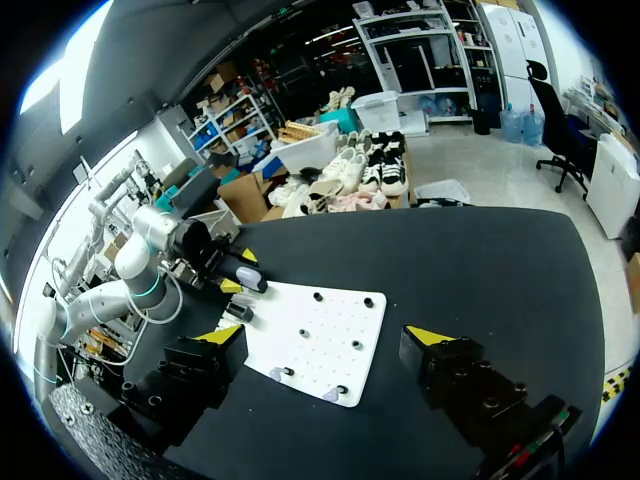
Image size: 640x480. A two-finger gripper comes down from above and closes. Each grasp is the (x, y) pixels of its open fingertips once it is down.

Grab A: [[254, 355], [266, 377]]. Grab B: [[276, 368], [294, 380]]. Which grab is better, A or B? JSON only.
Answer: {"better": "B", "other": "misses"}

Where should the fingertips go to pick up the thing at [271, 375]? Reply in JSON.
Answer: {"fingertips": [[276, 364], [292, 387]]}

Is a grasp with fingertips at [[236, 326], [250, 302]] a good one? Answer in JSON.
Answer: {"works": true}

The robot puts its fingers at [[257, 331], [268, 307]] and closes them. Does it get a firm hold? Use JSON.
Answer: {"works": false, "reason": "misses"}

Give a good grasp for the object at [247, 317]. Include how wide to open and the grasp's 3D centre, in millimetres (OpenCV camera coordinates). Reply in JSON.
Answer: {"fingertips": [[238, 325], [249, 303]], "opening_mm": 45, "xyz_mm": [-145, 114, 349]}

